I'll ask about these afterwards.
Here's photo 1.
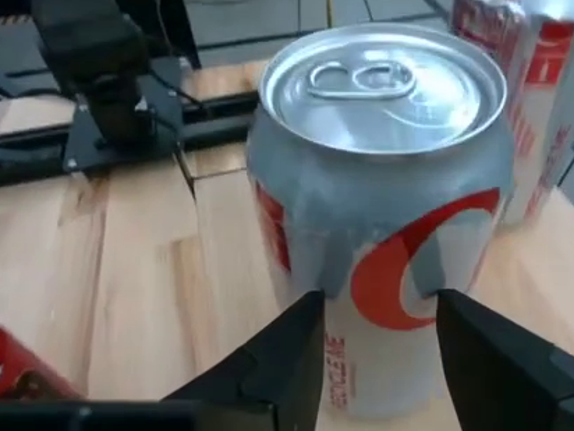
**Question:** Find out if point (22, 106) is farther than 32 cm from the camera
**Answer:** yes

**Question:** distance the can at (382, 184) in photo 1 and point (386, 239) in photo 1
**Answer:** 1.2 cm

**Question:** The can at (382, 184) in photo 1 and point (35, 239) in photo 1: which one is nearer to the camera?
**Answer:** the can at (382, 184) in photo 1

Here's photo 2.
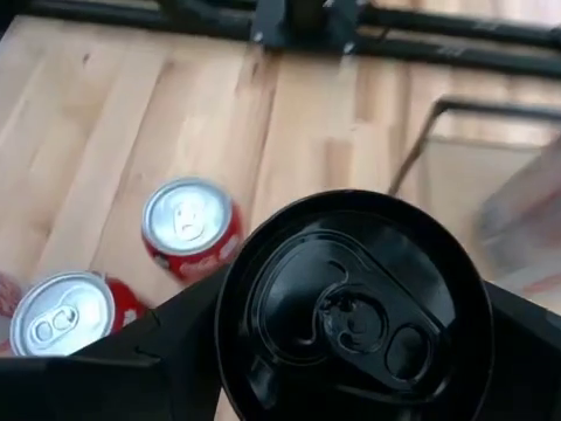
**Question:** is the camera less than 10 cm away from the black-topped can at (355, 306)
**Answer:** yes

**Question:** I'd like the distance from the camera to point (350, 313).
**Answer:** 7.9 cm

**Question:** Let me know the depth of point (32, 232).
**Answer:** 36.9 cm

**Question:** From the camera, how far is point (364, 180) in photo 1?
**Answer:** 9.3 cm

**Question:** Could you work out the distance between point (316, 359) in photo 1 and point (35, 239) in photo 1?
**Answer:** 45.6 cm

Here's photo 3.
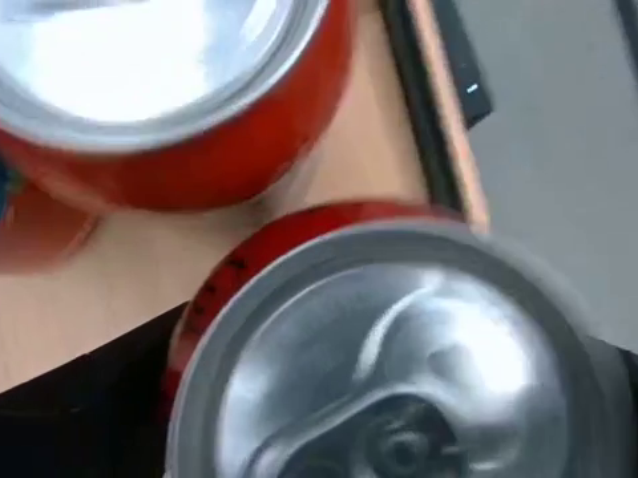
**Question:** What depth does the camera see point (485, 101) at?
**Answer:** 72.4 cm

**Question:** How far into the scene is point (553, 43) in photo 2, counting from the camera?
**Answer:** 46.6 cm

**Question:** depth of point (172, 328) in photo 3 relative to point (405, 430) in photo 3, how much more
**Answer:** 2.5 cm

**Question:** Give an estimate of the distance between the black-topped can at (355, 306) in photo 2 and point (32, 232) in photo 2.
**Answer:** 38.2 cm

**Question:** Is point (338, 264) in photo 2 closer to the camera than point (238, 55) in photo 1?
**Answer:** yes

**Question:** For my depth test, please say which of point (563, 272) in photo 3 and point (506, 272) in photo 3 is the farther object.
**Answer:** point (563, 272) in photo 3

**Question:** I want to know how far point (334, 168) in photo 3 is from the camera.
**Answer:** 18.1 cm

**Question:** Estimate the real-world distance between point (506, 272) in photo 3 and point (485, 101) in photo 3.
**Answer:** 74.3 cm

